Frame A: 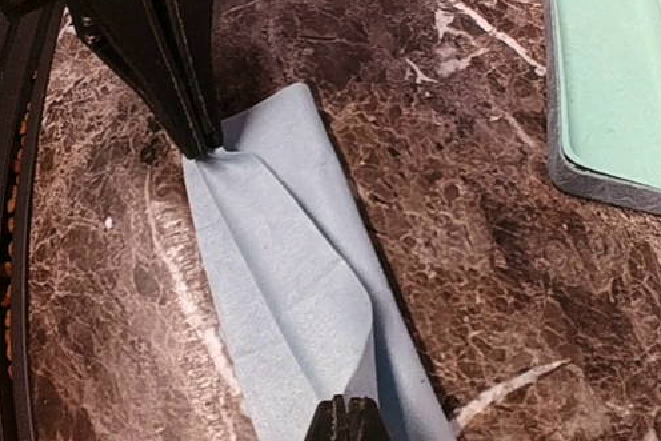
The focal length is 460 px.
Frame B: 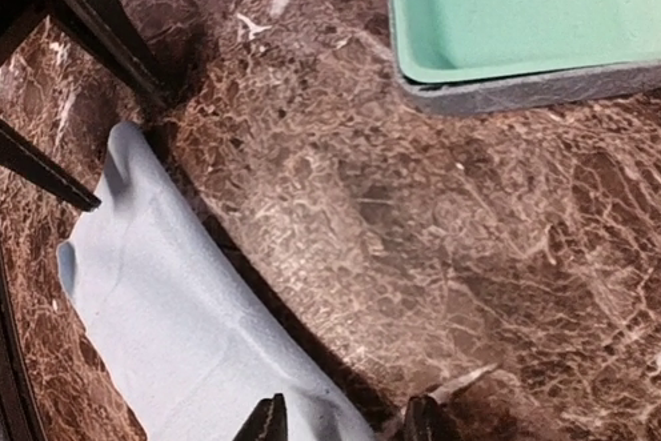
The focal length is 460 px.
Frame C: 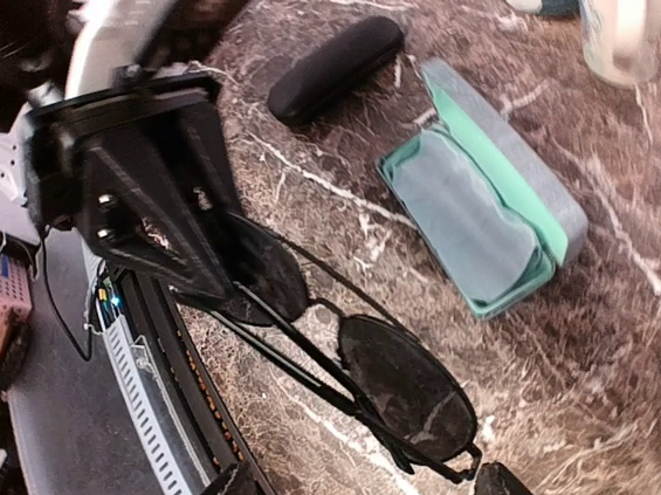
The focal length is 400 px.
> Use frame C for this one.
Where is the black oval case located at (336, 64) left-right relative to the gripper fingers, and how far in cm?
Maybe 2.8 centimetres to the left.
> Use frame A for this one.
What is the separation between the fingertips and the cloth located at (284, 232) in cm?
My estimate: 6.9 centimetres.
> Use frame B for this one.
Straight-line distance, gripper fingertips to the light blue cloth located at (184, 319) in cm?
Around 5.9 centimetres, I'd say.
